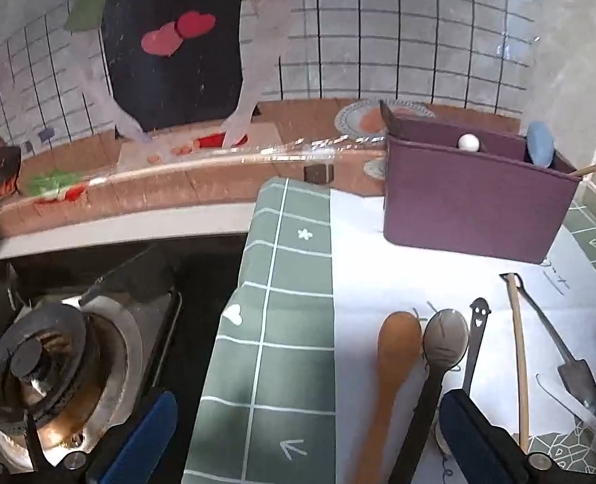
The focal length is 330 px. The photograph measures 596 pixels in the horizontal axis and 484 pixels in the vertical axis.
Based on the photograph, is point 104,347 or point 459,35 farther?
point 459,35

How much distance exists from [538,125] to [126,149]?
1.549 ft

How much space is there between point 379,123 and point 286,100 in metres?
0.10

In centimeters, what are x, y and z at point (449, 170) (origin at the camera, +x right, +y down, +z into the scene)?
(12.3, -6.2, 25.0)

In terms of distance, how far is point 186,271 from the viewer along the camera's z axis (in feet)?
0.94

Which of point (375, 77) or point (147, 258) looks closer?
point (147, 258)

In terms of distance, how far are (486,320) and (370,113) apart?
241 millimetres

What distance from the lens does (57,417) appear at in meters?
0.15

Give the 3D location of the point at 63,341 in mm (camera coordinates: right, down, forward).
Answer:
(-174, 65, 193)

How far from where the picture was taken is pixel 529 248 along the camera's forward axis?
27.1 cm

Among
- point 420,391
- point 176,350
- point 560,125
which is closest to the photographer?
point 420,391

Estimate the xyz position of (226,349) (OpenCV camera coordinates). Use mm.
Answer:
(-47, 69, 207)

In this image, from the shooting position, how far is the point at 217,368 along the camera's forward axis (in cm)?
19.3

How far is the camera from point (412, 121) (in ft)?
0.99

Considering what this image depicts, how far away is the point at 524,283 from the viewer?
0.26 metres

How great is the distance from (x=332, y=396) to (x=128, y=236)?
0.30 metres

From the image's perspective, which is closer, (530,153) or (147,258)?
(147,258)

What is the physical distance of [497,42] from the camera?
27.0 centimetres

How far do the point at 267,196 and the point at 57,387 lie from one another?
0.26 meters

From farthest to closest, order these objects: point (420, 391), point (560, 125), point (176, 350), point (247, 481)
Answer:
point (560, 125) → point (176, 350) → point (420, 391) → point (247, 481)

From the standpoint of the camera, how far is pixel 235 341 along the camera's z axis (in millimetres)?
214

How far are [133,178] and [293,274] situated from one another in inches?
10.22

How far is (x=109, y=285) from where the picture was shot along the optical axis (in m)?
0.21
